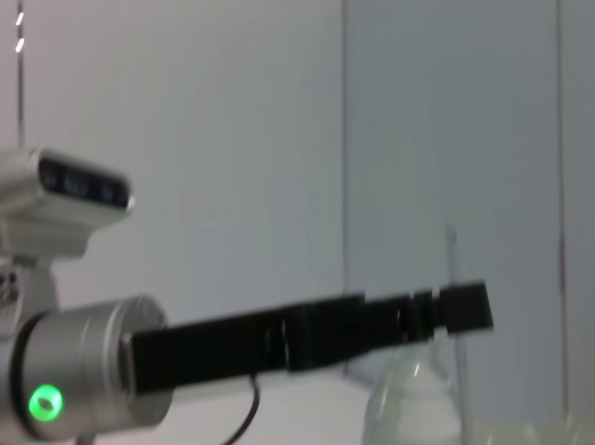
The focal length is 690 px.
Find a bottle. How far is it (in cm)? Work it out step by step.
Pixel: (413, 410)
Endpoints: (373, 393), (454, 393)
Apparent span = 454 - 373 = 81 px
True span ≈ 4.4 cm
Depth = focal length × true span / apparent span = 690 × 4.4 / 81 = 37.5 cm
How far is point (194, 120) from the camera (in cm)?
83.1
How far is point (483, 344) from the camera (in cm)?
69.9
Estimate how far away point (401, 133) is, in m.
0.819
